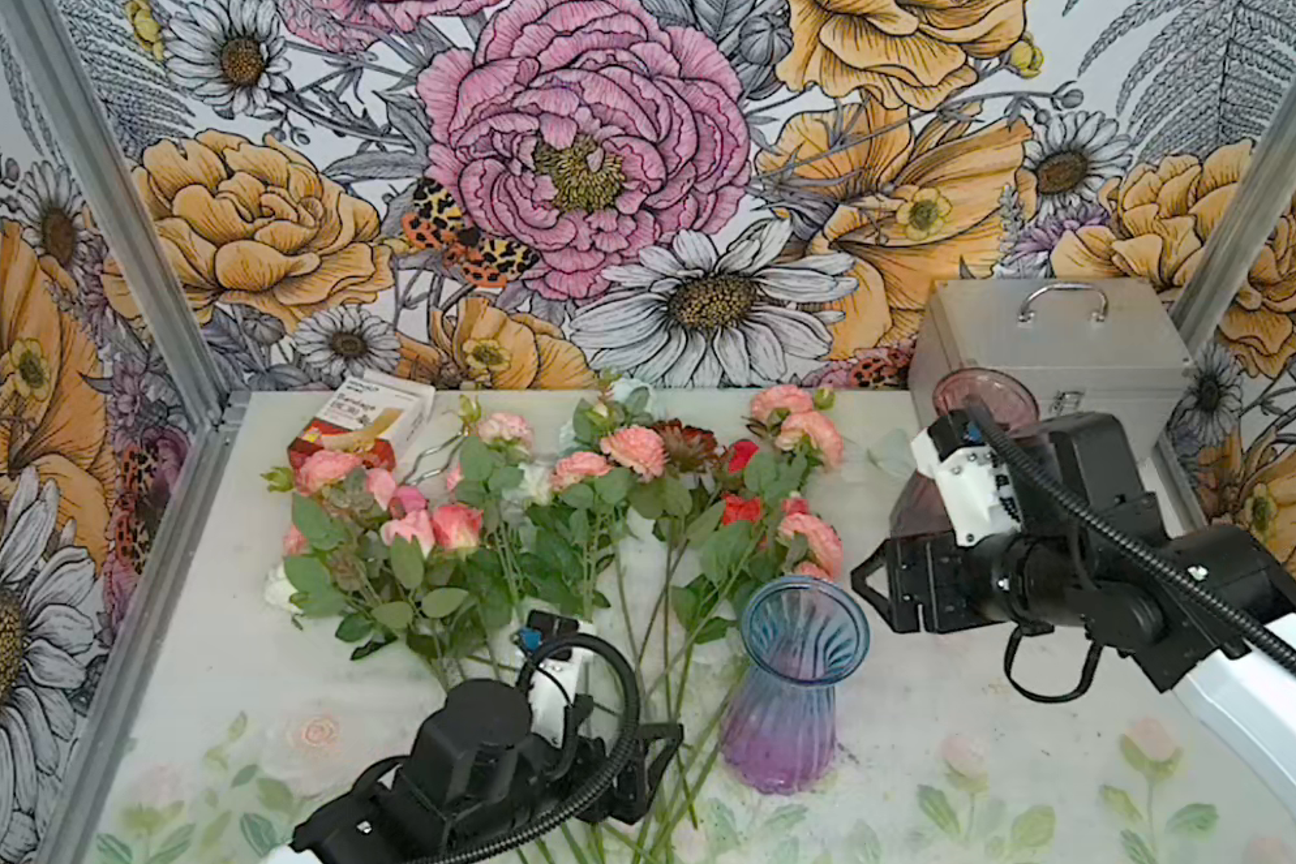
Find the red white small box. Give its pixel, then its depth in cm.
(373, 415), 116.5 cm
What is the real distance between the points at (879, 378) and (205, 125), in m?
0.823
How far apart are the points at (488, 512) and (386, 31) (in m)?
0.483
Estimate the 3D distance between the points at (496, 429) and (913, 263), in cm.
51.3
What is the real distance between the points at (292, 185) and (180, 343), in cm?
26.9
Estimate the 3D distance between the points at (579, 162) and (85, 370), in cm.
54.8
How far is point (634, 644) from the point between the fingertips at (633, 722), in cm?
19.9
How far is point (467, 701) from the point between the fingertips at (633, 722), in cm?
21.2
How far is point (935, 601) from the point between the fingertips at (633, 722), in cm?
27.7
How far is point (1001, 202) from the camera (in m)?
1.074
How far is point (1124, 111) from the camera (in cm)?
98.9
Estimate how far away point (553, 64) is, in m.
0.952
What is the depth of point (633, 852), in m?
0.874
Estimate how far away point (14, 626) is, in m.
0.891
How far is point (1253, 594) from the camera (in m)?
0.492
